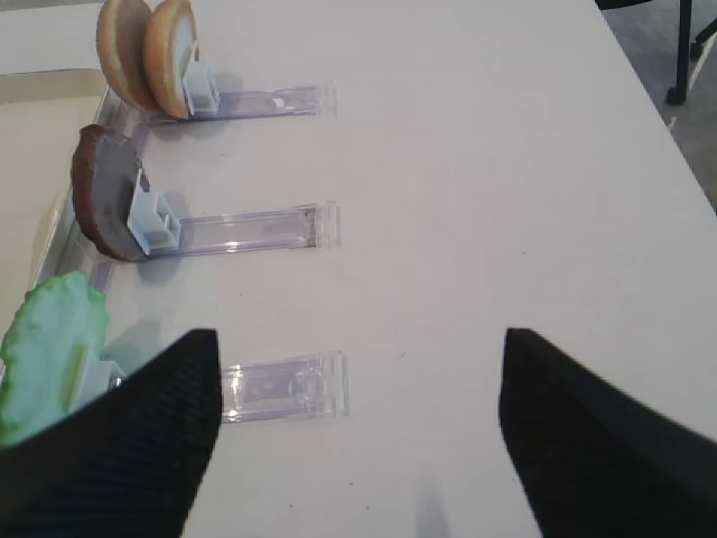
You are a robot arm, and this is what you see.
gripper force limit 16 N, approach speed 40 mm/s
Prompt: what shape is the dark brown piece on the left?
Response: Round, flat disc

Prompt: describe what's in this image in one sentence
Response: A white tabletop with toy burger pieces, including buns, a brown patty and green lettuce, lined up along the left on clear plastic strips, with dark gripper fingers at the bottom.

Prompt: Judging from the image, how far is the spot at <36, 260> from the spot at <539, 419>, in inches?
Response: 16.0 inches

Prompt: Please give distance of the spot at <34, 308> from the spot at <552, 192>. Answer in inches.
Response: 13.7 inches

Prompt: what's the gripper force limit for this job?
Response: 16 N

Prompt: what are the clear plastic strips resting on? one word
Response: Table

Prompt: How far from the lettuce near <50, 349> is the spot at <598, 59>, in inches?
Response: 19.6 inches

